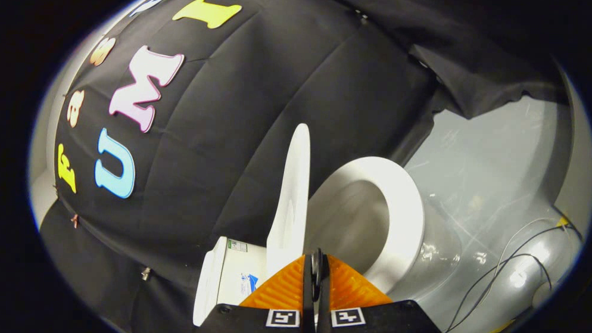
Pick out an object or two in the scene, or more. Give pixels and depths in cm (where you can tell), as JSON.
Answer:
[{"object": "white toilet lid", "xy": [294, 196]}, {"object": "glossy grey floor", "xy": [489, 178]}, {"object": "bowl", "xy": [355, 226]}, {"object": "white tank", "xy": [224, 276], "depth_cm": 41.4}, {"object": "white seat ring", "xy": [403, 214]}]

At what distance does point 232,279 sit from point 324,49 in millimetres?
906

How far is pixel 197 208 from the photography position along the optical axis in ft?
2.468

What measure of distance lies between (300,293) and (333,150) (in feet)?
2.311

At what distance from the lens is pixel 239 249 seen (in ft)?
1.754

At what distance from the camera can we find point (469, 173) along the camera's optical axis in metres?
0.489

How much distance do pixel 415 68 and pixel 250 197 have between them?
99.1 cm

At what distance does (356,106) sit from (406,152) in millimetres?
344

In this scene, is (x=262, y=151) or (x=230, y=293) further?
(x=262, y=151)

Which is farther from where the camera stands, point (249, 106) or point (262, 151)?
point (262, 151)

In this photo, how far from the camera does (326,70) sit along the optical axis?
0.638m

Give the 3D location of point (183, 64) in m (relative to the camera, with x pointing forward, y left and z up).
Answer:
(0.547, 0.434, 0.448)

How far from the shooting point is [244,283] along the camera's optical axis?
424 millimetres

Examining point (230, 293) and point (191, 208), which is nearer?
point (230, 293)

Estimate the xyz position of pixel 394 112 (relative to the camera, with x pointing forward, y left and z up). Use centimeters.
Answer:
(73.5, -41.5, 27.7)

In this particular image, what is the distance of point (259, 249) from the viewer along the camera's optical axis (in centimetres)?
57.9

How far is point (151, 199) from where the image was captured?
2.297 feet

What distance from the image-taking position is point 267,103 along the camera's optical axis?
658 millimetres
